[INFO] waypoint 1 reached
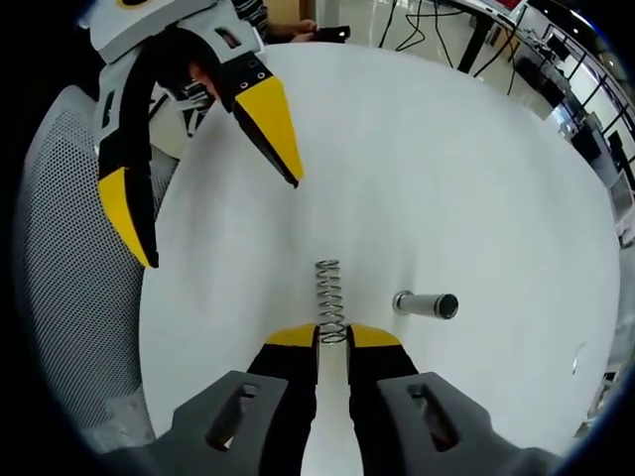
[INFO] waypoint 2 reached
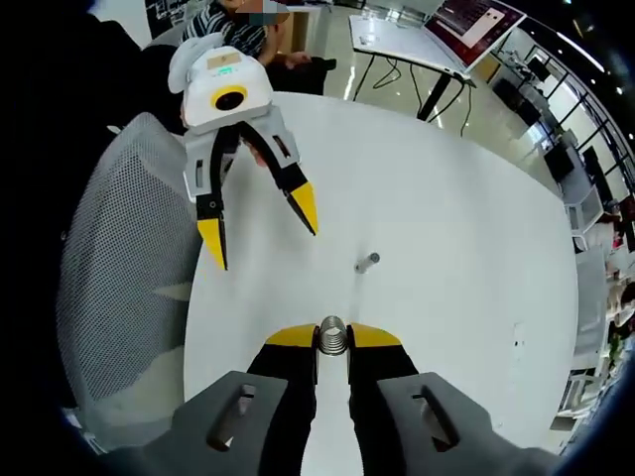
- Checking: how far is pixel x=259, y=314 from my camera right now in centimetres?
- 23.8 cm
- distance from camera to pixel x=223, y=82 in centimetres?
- 10.7 cm
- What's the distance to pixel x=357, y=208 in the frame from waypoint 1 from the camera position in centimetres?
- 14.9 cm
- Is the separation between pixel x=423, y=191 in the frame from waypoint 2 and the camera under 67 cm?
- yes
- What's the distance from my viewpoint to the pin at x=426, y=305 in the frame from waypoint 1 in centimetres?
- 8.2 cm
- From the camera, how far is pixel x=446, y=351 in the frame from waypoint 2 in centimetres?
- 24.1 cm
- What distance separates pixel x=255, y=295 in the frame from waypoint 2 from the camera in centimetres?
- 24.7 cm
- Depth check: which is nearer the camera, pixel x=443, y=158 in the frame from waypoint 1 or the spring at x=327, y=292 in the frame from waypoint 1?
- the spring at x=327, y=292 in the frame from waypoint 1
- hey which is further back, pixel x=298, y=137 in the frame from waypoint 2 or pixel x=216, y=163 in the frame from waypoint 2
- pixel x=298, y=137 in the frame from waypoint 2
